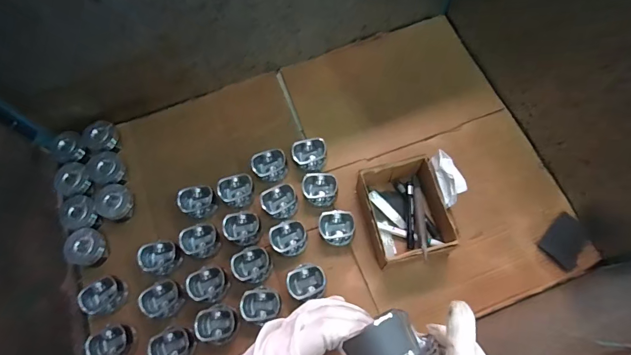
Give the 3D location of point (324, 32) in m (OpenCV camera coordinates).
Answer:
(0.020, -0.346, 0.906)

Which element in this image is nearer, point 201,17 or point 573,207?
point 201,17

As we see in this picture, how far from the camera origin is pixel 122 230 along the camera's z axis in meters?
0.853

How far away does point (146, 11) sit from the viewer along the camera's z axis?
68.8 centimetres

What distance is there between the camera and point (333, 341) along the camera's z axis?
0.272 meters

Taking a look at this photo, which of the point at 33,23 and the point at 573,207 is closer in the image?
the point at 33,23

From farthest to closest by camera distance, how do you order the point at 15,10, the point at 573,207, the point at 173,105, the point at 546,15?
1. the point at 173,105
2. the point at 573,207
3. the point at 546,15
4. the point at 15,10

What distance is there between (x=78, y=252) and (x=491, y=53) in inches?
39.46

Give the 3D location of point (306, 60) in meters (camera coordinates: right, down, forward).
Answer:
(-0.023, -0.298, 0.962)

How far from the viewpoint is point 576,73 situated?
2.191 ft

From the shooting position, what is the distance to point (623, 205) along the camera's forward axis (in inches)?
27.43

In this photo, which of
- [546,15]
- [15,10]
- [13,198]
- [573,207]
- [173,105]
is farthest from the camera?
[13,198]

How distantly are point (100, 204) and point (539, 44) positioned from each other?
37.50 inches

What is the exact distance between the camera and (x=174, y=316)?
781mm

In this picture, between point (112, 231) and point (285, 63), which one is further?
point (285, 63)

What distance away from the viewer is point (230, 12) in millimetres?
747

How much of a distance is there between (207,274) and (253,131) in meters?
0.380

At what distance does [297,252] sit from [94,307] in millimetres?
418

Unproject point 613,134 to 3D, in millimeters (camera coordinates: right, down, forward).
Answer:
(507, -72, 644)

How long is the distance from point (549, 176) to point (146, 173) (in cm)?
93.2

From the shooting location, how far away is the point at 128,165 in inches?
36.40

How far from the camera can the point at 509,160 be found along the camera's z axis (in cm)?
83.8

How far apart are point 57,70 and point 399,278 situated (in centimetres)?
81.4
